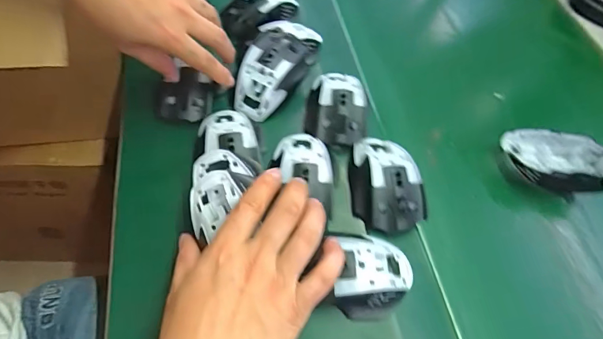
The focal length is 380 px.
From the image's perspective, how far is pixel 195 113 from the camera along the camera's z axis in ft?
1.45

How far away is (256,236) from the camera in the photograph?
28.5 centimetres

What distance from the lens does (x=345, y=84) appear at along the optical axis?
1.483 feet

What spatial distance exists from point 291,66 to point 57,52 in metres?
0.23

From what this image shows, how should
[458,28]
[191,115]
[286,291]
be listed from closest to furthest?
[286,291] < [191,115] < [458,28]

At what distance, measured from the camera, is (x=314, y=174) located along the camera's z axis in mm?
385

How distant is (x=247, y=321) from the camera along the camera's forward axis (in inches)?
9.97

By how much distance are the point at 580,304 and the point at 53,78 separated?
2.264 ft

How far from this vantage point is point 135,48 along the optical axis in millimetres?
378

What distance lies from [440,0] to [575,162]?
0.70m

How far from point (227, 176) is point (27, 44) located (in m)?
0.22

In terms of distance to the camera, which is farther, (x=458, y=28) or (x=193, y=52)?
(x=458, y=28)

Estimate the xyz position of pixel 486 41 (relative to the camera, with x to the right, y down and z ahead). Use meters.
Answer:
(0.446, -0.307, 0.925)

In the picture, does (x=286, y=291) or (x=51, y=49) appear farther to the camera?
(x=51, y=49)

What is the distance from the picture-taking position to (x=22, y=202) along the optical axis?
0.74 meters

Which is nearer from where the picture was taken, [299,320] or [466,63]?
[299,320]

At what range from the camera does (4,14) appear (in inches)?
13.85

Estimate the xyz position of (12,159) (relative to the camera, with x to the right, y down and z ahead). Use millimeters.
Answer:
(-474, -17, 633)

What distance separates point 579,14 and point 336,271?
0.63m

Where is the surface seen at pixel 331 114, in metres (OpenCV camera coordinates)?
(0.034, -0.063, 0.438)

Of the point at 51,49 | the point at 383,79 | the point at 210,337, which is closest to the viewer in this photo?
the point at 210,337

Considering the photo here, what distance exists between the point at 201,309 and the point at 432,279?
22.7cm

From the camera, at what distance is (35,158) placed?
2.087 feet
